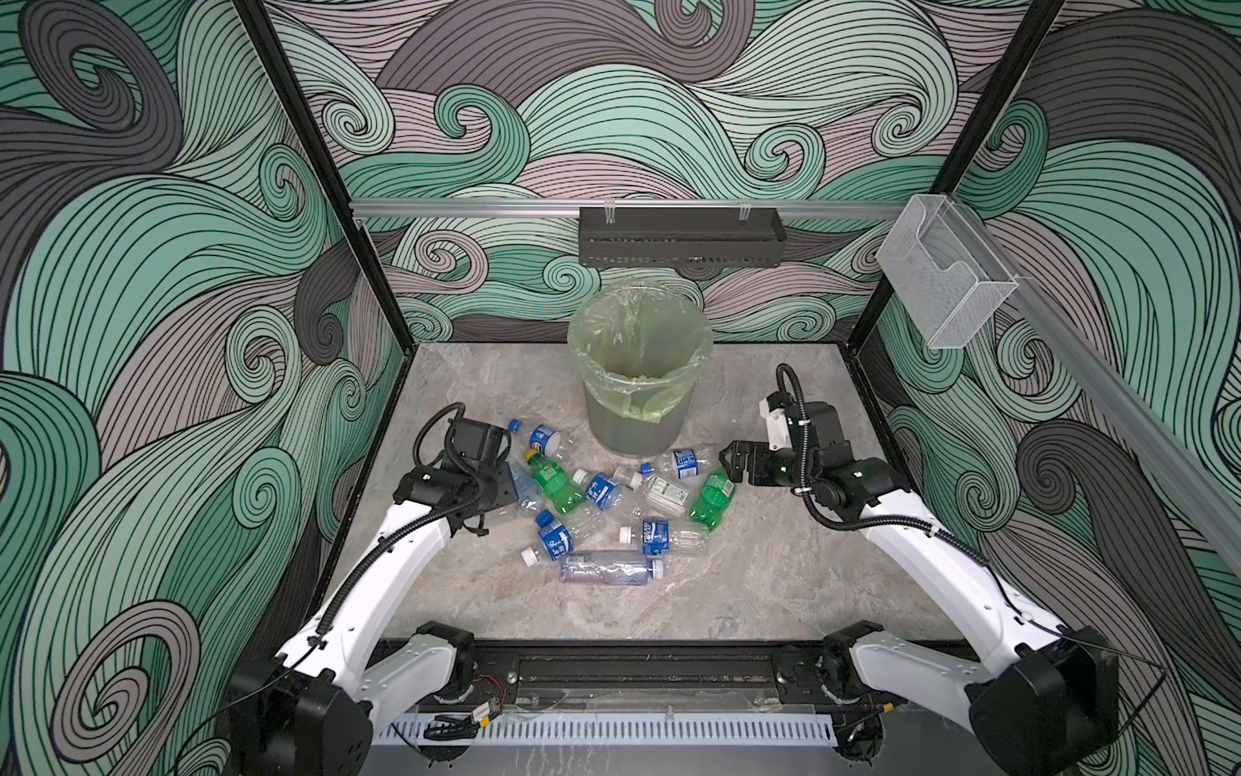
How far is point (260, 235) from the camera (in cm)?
75.3
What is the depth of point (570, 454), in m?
1.001
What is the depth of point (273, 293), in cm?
78.6
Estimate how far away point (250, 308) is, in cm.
73.6
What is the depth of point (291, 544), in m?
0.831
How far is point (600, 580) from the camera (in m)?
0.811
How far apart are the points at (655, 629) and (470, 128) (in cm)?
95.6
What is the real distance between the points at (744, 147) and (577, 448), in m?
0.688
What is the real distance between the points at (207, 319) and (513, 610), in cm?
64.7
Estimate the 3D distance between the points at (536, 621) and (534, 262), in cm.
75.0
